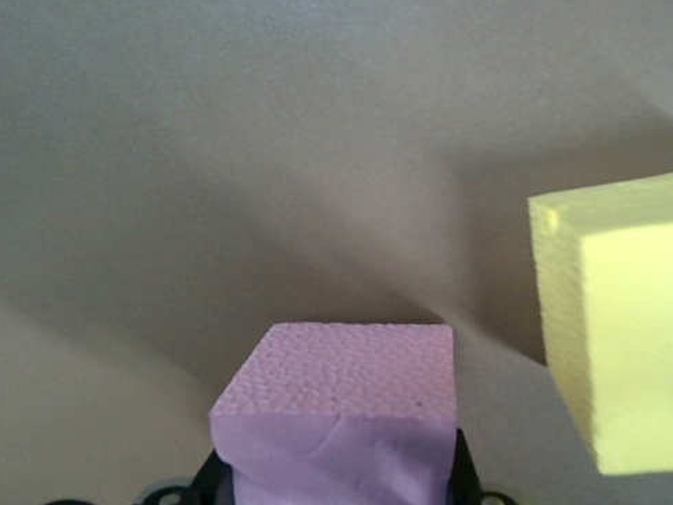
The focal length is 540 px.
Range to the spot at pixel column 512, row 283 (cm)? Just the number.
17.0
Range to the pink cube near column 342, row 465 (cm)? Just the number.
12.6
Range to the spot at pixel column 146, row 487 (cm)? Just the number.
21.4
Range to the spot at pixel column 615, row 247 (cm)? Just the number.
10.5
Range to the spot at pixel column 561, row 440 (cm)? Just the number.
18.0
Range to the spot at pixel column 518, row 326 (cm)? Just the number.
17.3
